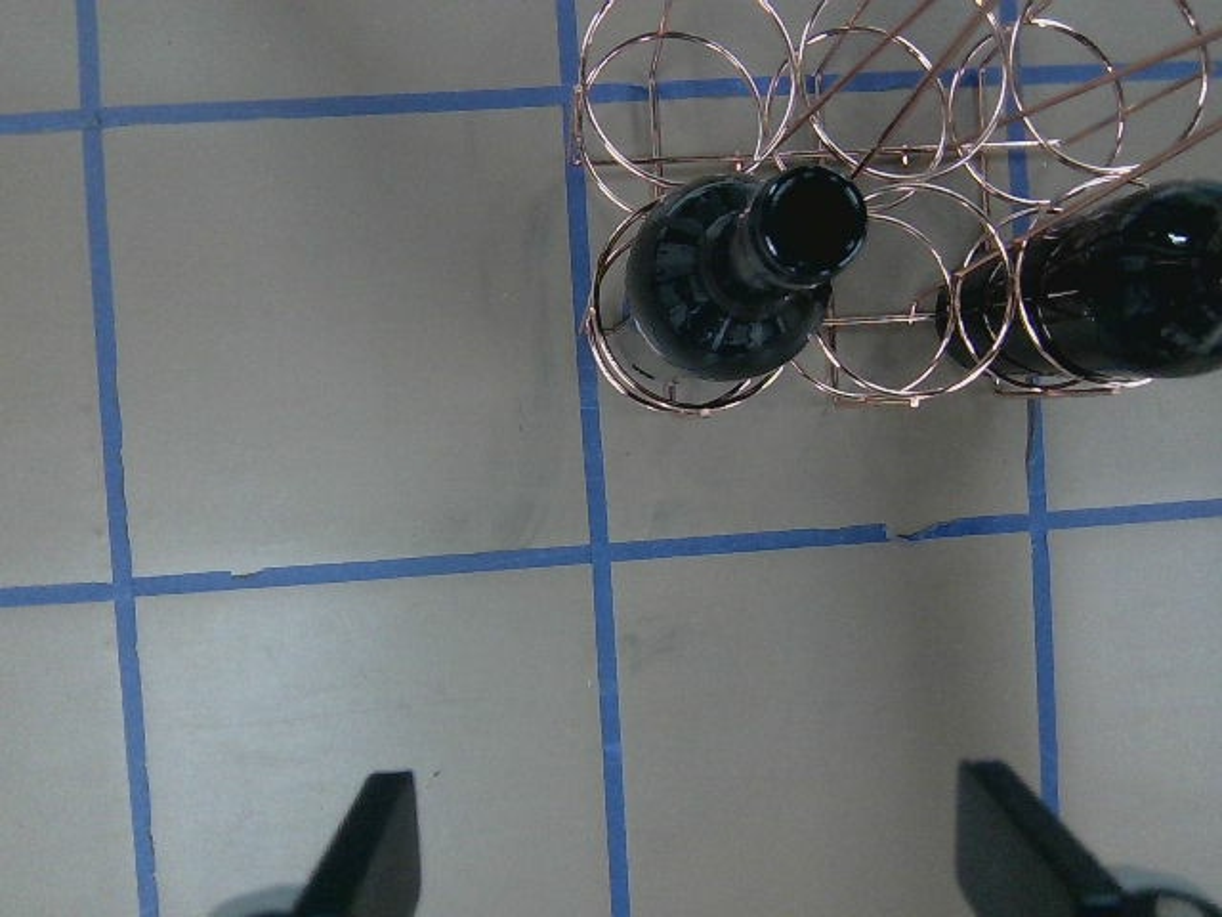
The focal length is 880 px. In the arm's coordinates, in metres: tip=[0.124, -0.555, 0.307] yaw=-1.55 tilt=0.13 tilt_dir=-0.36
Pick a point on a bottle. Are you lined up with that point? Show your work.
Bottle: at (728, 287)
Spot straight below the gripper: (612, 587)
Offset right in the picture ≈ 0.028 m
Offset up in the picture ≈ 0.113 m
Picture right, in the arm's axes = (cos(yaw), sin(yaw)) = (cos(-1.55), sin(-1.55)) = (0.021, -1.000)
Picture up, in the arm's axes = (-sin(yaw), cos(yaw)) = (1.000, 0.021)
Move = offset right · picture right + offset up · picture up = 0.028 · (0.021, -1.000) + 0.113 · (1.000, 0.021) = (0.114, -0.026) m
Target = tip + move = (0.124, -0.555) + (0.114, -0.026) = (0.238, -0.581) m
Length of the move = √(0.114² + (-0.026)²) = 0.117 m
Lined up (within 0.02 m)? 0.117 ≥ 0.02, so no
